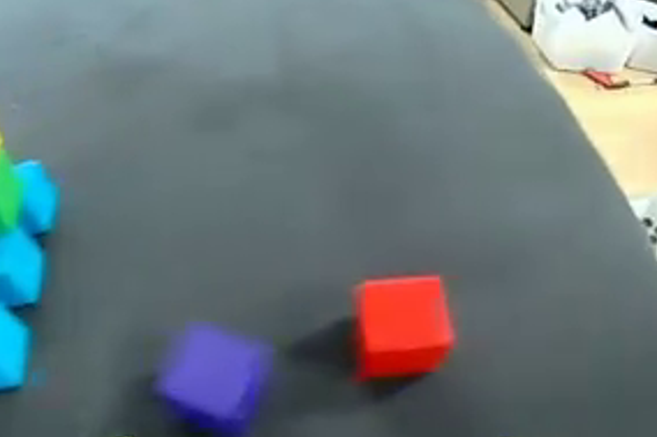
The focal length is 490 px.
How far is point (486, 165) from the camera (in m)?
0.259
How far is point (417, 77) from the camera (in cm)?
30.5
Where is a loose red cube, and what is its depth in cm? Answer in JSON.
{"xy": [405, 327], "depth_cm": 17.5}
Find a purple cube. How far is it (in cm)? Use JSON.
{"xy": [216, 373], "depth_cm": 16.6}
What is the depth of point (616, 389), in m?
0.185
